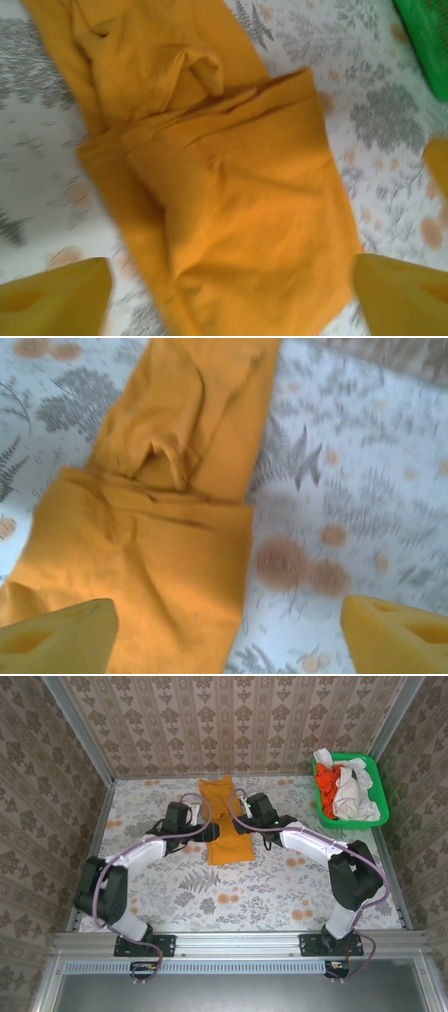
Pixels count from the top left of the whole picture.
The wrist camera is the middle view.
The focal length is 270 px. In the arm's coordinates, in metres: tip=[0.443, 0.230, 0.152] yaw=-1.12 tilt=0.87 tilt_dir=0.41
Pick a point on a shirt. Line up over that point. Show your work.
Shirt: at (161, 542)
Going straight down, the gripper lands at: (221, 620)
Error right in the image ≈ -0.043 m
Error up in the image ≈ 0.054 m
Image right, in the arm's axes = (cos(yaw), sin(yaw)) = (cos(-1.12), sin(-1.12)) = (0.436, -0.900)
Image up, in the arm's axes = (-sin(yaw), cos(yaw)) = (0.900, 0.436)
Move = error right × image right + error up × image up = -0.043 × (0.436, -0.900) + 0.054 × (0.900, 0.436) = (0.030, 0.062) m
New position = tip + move = (0.443, 0.230) + (0.030, 0.062) = (0.473, 0.292) m
Length of the move = √(0.030² + 0.062²) = 0.069 m
Lined up before the move (within 0.02 m)? 0.069 ≥ 0.02, so no
